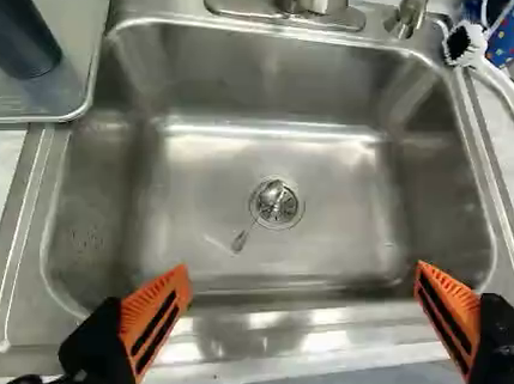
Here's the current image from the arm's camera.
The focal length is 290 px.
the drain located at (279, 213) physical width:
4 in.
